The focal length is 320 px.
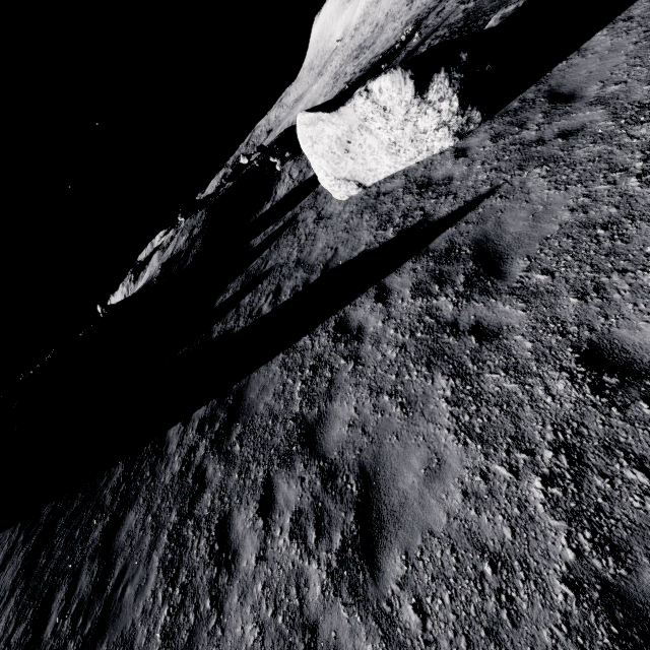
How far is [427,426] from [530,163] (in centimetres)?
503

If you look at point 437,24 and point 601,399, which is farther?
point 437,24

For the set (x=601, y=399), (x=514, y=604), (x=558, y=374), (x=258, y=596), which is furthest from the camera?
(x=258, y=596)

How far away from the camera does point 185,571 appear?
5383mm

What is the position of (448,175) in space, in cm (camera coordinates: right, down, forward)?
(277, -337, 730)

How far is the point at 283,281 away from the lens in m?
9.78

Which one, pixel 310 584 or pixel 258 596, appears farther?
pixel 258 596

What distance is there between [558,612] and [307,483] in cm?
310

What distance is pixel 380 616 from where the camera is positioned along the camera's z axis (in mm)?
3268

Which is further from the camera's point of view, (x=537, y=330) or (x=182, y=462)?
(x=182, y=462)

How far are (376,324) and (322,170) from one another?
618 centimetres

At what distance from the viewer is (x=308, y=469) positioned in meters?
4.97

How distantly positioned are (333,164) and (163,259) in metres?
18.8

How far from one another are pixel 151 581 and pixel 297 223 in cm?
1092

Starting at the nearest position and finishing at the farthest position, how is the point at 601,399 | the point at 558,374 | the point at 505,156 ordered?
the point at 601,399 → the point at 558,374 → the point at 505,156

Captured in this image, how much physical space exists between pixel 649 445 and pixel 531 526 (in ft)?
3.92

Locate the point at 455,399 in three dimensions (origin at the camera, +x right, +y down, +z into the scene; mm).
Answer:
(1639, 938, 4082)

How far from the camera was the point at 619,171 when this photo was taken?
4.46m

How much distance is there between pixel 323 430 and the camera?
5238mm

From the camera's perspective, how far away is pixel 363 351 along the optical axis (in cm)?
570

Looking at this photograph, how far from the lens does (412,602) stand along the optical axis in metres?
3.16

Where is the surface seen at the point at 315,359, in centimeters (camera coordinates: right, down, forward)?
(-19, 68, 649)

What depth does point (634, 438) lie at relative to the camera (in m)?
2.81
